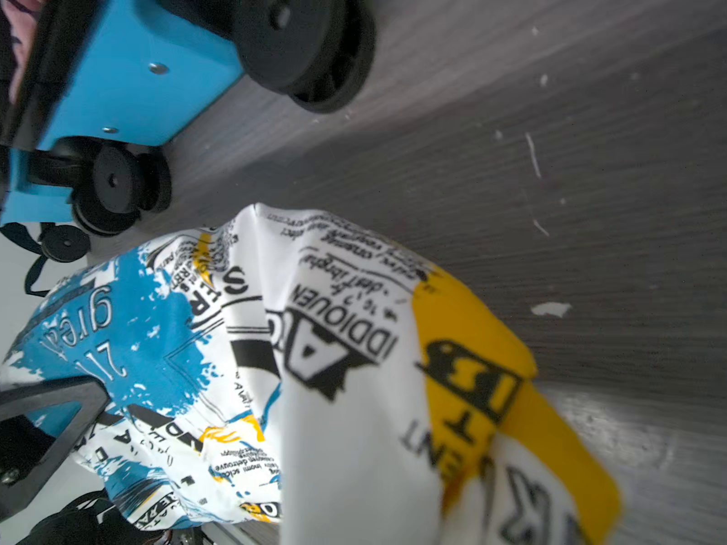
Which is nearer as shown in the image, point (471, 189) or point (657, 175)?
point (657, 175)

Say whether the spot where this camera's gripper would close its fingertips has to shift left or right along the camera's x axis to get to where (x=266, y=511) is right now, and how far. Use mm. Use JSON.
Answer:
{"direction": "left", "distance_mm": 38}

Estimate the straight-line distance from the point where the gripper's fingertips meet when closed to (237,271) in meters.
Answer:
0.07

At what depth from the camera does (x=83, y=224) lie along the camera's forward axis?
34.9 cm

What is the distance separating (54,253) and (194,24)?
537 mm

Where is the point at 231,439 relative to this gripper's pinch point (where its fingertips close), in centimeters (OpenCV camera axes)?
(-5.2, 1.4, 3.2)

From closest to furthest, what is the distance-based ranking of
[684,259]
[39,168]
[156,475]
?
[684,259] < [156,475] < [39,168]

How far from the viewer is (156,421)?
5.59 inches

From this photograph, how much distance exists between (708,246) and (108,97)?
1.030 feet

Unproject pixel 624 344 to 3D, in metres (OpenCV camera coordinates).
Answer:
(0.091, 0.024, 0.109)

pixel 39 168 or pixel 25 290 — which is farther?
pixel 25 290

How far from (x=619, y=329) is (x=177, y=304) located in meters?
0.17

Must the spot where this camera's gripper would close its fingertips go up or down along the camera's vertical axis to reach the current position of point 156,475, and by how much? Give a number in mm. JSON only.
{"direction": "down", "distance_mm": 60}

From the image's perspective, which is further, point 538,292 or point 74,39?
point 74,39

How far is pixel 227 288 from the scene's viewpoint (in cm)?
10.8

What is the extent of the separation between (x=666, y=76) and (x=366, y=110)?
11.5cm

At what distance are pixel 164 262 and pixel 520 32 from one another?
0.16 metres

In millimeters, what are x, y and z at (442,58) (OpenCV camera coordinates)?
(34, -87, 135)

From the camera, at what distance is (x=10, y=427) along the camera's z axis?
0.16 meters

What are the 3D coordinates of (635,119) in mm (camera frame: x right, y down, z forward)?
(87, -46, 100)

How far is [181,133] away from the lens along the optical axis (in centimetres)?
29.5

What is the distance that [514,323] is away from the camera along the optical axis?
5.16 inches

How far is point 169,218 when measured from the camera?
0.34 m

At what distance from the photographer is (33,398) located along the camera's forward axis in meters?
0.15

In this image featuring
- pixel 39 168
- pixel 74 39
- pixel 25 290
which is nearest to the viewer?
pixel 74 39

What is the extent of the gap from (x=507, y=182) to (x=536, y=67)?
39mm

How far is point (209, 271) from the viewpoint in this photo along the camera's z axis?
0.11 metres
